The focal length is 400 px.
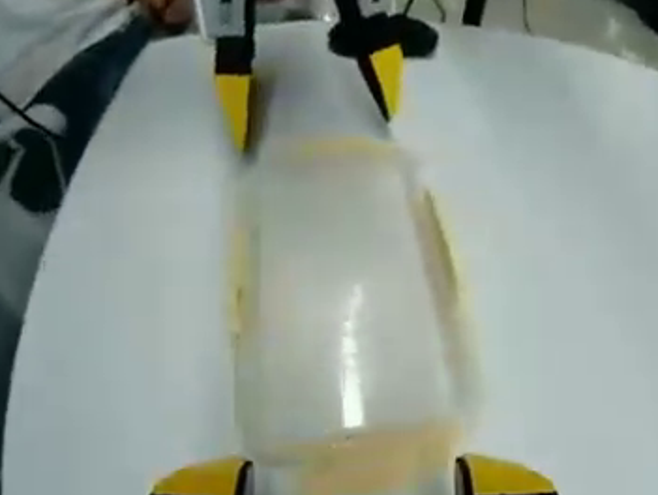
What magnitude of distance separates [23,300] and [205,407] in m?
0.160

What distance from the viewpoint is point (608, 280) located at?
201 mm

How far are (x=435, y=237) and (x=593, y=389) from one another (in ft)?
0.404

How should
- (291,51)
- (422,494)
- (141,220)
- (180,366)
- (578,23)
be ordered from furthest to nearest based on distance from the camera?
(578,23), (291,51), (141,220), (180,366), (422,494)

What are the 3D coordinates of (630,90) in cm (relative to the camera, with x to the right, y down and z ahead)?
(35.1, -19.4, 34.3)

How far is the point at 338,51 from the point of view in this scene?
33.7cm

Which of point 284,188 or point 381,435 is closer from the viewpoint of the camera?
point 381,435

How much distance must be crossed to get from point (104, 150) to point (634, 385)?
39.6 cm

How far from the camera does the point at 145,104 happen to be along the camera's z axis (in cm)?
30.4

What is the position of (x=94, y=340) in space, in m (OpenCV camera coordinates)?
(-0.129, 0.048, 0.186)

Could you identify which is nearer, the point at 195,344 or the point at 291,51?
the point at 195,344

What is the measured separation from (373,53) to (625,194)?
0.708ft

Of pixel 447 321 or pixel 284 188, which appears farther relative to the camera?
pixel 284 188

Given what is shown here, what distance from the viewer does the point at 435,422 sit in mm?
162

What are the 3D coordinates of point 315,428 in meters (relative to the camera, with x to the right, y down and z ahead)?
(-0.006, 0.080, 0.162)

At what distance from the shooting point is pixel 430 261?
21.0cm

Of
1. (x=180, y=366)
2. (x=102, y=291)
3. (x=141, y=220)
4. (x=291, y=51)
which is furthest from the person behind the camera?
(x=291, y=51)

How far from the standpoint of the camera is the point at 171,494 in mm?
77

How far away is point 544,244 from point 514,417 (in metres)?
0.109

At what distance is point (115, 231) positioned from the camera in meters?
0.227

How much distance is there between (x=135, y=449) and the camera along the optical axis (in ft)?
0.508

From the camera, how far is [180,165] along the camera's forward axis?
0.256 metres

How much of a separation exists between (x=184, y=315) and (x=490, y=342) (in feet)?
0.513
